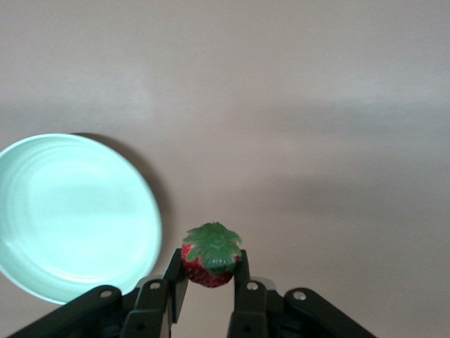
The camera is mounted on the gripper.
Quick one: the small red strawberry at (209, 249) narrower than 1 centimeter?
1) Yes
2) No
2) No

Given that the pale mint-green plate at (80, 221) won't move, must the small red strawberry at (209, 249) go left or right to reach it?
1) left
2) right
1) left

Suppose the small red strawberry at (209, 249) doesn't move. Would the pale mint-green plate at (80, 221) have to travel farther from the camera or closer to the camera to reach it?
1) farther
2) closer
2) closer

